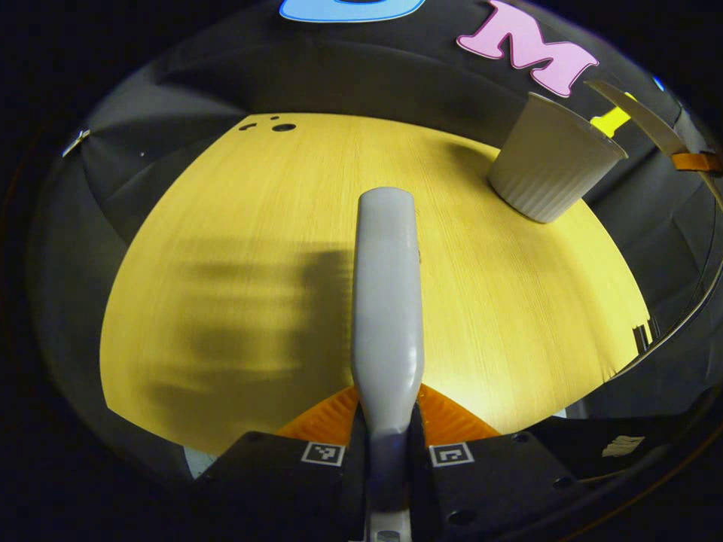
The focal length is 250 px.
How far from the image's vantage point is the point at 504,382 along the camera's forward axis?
0.626 feet

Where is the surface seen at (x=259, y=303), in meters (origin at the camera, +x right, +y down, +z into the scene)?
(-0.096, 0.034, 0.210)

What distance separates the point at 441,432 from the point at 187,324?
230 millimetres

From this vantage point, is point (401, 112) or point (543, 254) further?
point (401, 112)

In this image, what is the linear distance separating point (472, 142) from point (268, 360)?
76.3 cm

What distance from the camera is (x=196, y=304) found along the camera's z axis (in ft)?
0.645

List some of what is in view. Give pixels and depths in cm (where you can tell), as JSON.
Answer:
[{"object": "small broom", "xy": [387, 286], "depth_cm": 11.8}, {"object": "dustpan", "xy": [635, 117]}, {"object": "white ribbed bin", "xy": [552, 169], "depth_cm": 26.8}, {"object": "yellow table", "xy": [232, 226], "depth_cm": 25.7}]

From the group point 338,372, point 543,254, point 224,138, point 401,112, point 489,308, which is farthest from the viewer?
point 401,112

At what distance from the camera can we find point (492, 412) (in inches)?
6.73

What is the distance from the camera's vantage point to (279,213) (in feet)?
0.911

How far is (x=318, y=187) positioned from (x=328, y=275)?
159mm

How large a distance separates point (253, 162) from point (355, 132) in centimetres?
24.3

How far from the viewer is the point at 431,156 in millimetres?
436

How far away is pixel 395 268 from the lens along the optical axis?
12.2 cm

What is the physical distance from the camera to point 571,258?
0.330m

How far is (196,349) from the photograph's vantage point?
17.2 centimetres

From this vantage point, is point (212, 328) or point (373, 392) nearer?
point (373, 392)

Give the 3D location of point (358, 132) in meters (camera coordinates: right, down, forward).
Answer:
(-0.017, -0.346, 0.453)
